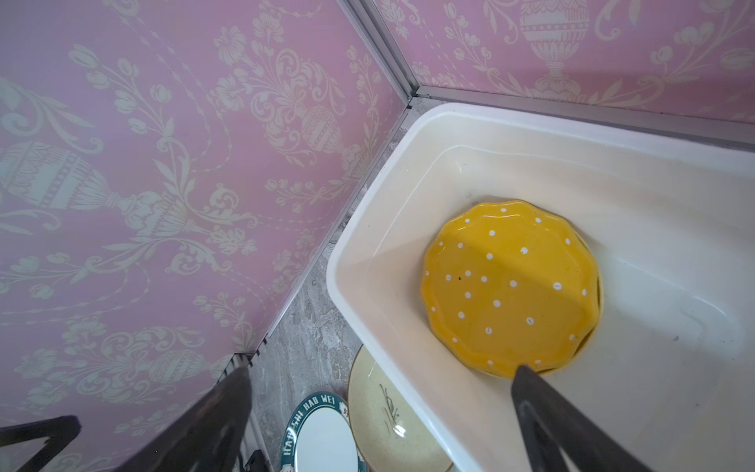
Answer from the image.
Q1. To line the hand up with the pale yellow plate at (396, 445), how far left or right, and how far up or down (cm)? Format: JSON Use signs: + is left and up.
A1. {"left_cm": -3, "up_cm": -31}

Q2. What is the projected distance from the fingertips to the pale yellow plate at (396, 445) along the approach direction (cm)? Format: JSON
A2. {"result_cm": 13}

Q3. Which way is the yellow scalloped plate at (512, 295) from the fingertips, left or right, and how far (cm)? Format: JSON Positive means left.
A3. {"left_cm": -16}

